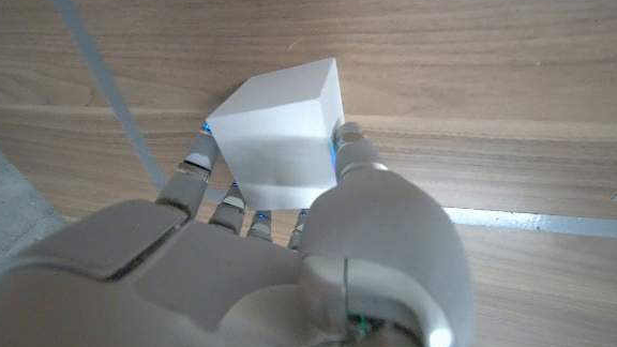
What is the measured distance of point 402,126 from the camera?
0.588ft

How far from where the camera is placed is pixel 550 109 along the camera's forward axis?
155mm

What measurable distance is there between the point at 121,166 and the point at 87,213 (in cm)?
14.8

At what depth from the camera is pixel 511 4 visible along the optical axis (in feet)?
0.430

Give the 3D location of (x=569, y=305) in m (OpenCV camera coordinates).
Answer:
(0.278, 0.131, 0.253)

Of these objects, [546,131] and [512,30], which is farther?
[546,131]

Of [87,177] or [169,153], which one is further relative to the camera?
[87,177]

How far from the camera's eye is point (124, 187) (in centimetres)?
28.9

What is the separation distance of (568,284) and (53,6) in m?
0.501

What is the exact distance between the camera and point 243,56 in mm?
173

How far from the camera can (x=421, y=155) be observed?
0.620 ft

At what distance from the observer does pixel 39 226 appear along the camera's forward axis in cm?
34.6

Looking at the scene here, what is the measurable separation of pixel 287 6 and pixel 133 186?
0.263m

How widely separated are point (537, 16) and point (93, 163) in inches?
15.94

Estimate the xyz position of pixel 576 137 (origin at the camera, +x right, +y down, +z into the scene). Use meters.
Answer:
(0.178, -0.022, 0.160)

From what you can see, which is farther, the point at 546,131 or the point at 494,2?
the point at 546,131

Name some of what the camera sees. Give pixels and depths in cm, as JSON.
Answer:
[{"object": "white cube", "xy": [279, 129], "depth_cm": 12.6}]

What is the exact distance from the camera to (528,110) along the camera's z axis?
157 mm
